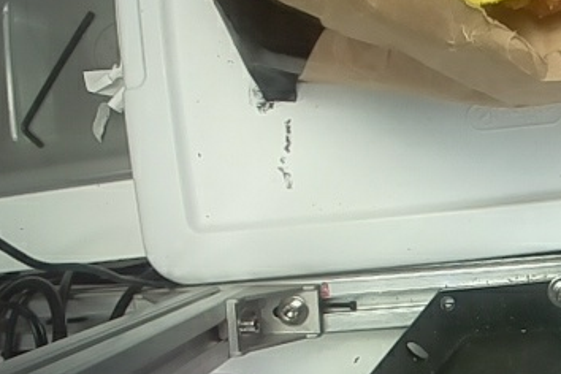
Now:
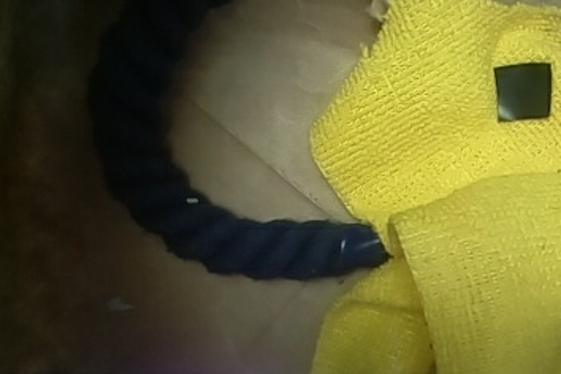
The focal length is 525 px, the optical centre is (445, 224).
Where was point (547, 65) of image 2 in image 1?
out of view
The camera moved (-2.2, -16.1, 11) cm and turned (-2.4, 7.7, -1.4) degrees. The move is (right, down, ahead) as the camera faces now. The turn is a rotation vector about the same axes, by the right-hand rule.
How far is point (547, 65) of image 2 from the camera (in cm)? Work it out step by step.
In image 1: out of view, so can't triangulate
Depth by eye: about 13.9 cm
